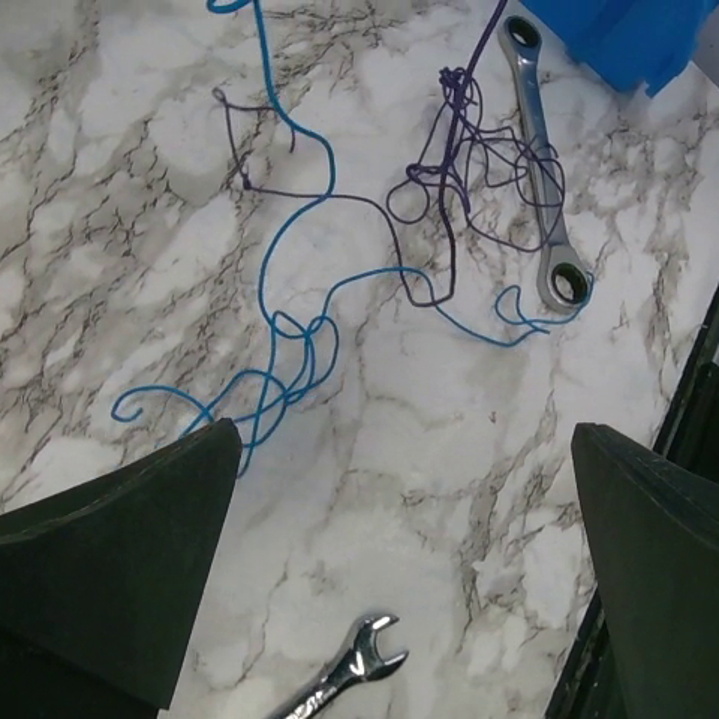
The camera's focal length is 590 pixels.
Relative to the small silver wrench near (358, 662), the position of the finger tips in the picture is higher.
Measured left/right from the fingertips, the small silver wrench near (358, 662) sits 2.9 cm left.
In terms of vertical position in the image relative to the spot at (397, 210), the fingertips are further down.
